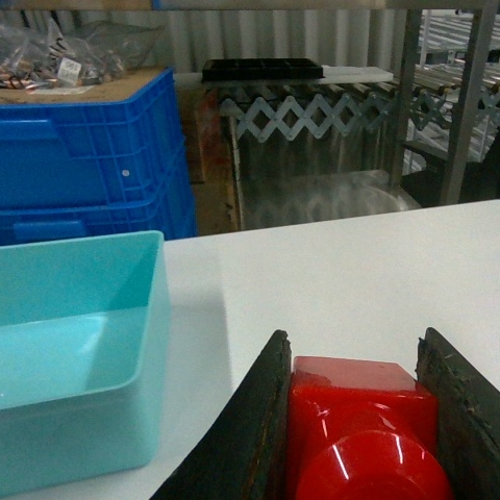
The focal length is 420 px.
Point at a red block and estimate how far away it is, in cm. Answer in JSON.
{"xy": [361, 427], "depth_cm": 7.5}
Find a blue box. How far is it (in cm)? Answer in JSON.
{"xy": [69, 411], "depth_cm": 28.5}
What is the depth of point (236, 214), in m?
1.191
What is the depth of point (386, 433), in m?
0.073
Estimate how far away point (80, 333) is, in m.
0.480
